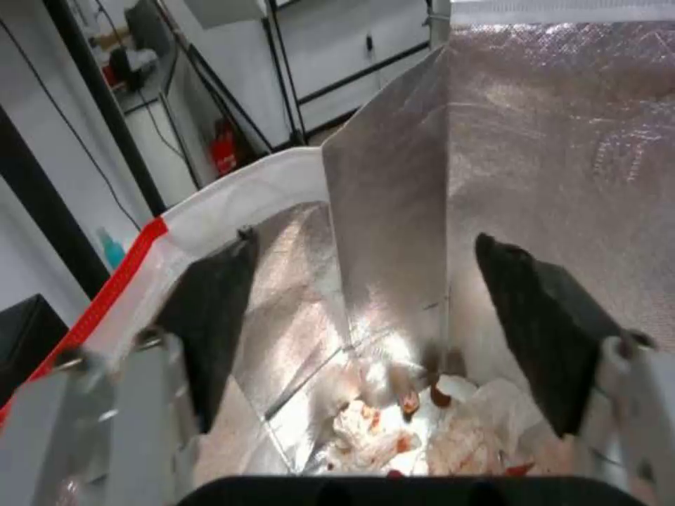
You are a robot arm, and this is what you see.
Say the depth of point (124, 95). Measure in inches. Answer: 61.1
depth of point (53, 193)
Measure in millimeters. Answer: 647
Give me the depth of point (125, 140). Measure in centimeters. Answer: 110.7
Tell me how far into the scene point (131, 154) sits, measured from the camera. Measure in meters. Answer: 1.132
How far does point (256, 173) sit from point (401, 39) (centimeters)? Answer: 295.4
